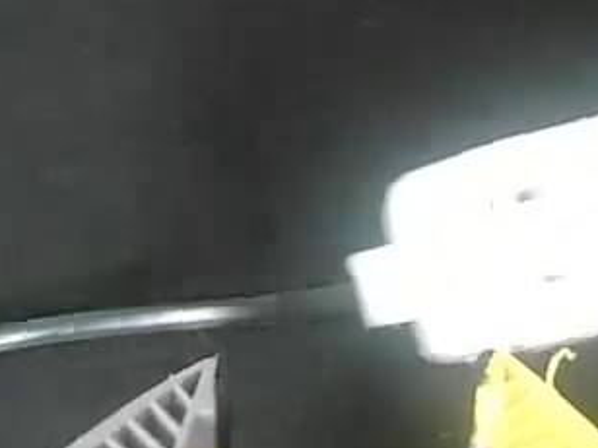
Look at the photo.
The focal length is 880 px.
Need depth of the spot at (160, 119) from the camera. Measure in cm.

The depth is 14.8 centimeters.

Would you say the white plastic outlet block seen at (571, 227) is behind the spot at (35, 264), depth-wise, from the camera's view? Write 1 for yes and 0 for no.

0

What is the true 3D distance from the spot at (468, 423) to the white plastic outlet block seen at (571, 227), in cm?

Around 5.3 centimeters.

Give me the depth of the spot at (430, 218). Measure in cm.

Roughly 11.7 centimeters.

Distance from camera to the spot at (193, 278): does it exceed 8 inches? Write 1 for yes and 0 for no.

0

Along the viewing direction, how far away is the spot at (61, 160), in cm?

About 14.9 centimeters from the camera.

